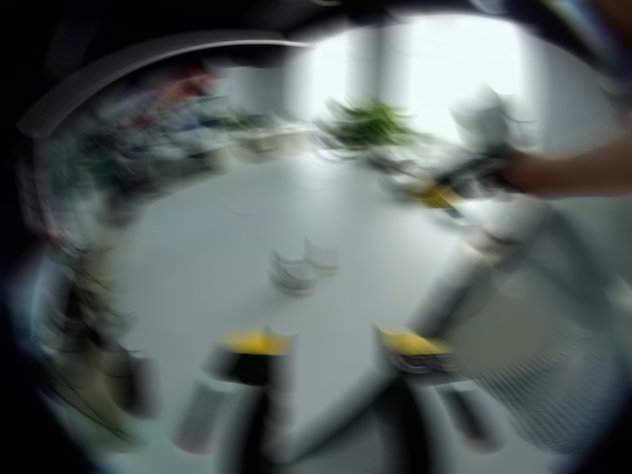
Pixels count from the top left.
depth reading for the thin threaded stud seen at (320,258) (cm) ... 40.5
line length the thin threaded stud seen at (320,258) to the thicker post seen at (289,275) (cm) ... 8.3
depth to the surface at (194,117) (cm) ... 363.8
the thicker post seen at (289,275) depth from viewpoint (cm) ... 34.2
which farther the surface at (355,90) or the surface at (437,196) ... surface at (355,90)
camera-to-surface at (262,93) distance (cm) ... 435.7
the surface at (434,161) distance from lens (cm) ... 128.6
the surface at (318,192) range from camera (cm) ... 73.0
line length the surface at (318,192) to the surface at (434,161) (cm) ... 104.8
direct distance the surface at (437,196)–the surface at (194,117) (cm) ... 567.2
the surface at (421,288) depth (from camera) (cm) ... 37.1
